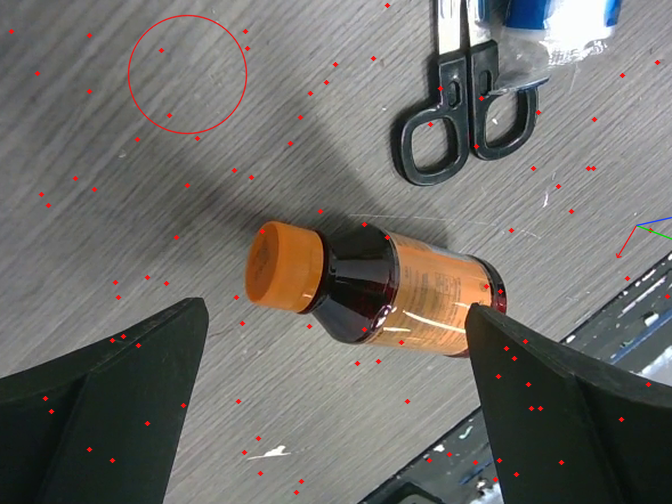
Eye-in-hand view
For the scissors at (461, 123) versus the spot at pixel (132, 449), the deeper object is the scissors at (461, 123).
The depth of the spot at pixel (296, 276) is 14.1 cm.
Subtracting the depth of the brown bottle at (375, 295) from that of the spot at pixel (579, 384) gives -7.0 cm.
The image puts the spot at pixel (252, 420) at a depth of 22.1 cm.
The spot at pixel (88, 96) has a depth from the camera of 12.6 cm.
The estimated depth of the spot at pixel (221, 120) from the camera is 14.3 cm.
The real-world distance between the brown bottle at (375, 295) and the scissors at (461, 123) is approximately 7.5 cm.
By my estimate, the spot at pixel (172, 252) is 16.0 cm from the camera.
